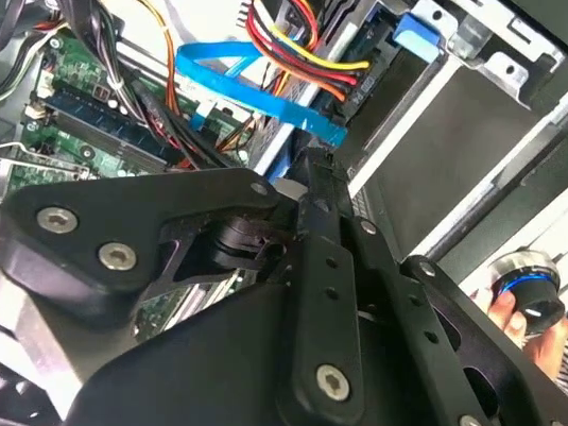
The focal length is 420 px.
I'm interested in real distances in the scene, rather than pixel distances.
What is the distance between point (413, 108) and point (38, 325), measured point to point? Tell me briefly.
Answer:
About 15 centimetres, straight-line.
What is the distance between point (315, 326) and point (446, 289), measured point to point? Tell me briefly.
Answer:
About 6 centimetres, straight-line.
What is the distance between point (522, 34) and point (148, 172), measured point to point? Tell me briefly.
Answer:
About 28 centimetres, straight-line.
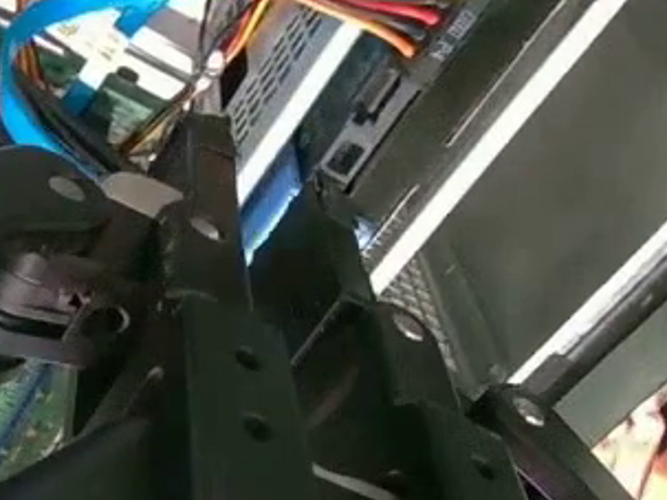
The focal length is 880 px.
What is the distance between point (128, 201) and point (324, 289), measured point to point? Tell me briefly.
Answer:
About 3 centimetres, straight-line.
What is the distance between point (135, 69) and point (428, 386), measured point to point? Tell me briefly.
Answer:
About 24 centimetres, straight-line.
What is the distance between point (544, 256) and point (571, 172), measured point to point? Tell me briefly.
Answer:
About 3 centimetres, straight-line.
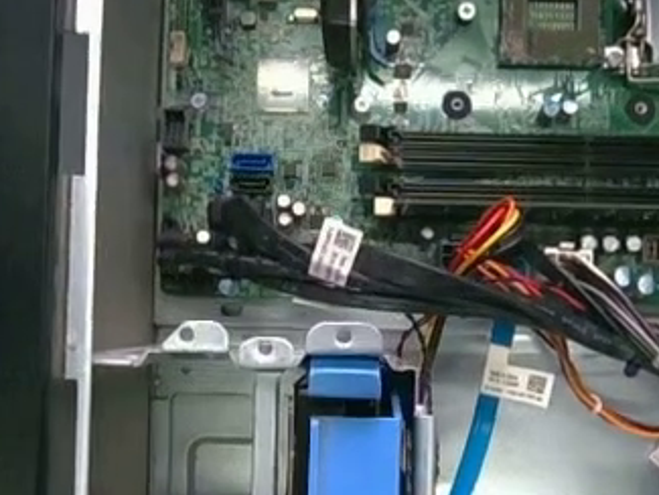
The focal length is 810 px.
What is the distance between point (534, 82) and point (467, 124), measured point to point? Tell me briefly.
Answer:
About 3 centimetres, straight-line.
What is the distance between point (469, 214) and point (282, 305), measured point to point? Tell me briefly.
Answer:
About 8 centimetres, straight-line.
What is the distance between point (7, 169) and point (578, 82), measured point to point? Tell me briefly.
Answer:
About 24 centimetres, straight-line.
